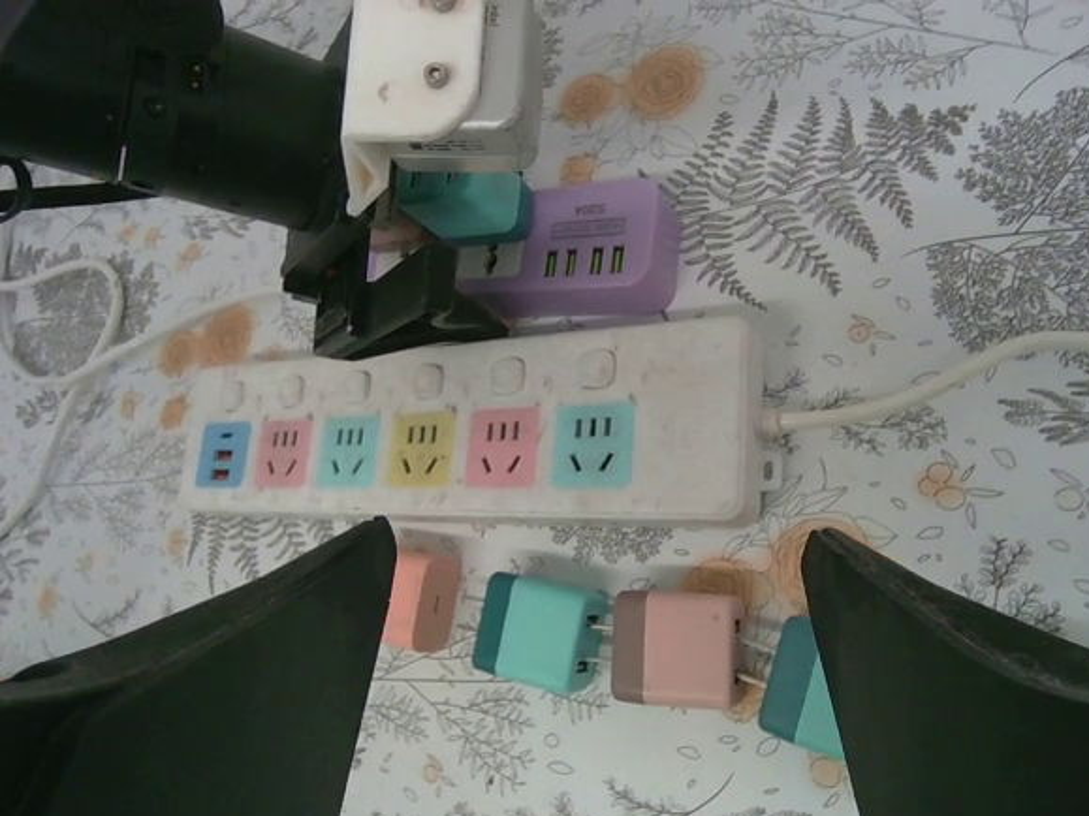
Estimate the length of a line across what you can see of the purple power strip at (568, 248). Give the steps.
Actual size ≈ 5.5 cm
Endpoints: (567, 186), (570, 314)
Apparent size = √((570 − 567)² + (314 − 186)²) = 128 px
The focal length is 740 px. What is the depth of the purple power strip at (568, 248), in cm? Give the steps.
Distance from the camera = focal length × actual size / apparent size = 740 × 5.5 / 128 = 31.8 cm
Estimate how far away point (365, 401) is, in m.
0.346
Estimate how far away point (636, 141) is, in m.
0.350
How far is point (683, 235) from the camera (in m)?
0.330
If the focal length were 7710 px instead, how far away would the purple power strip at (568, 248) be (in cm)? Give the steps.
Distance from the camera = focal length × actual size / apparent size = 7710 × 5.5 / 128 = 331.3 cm
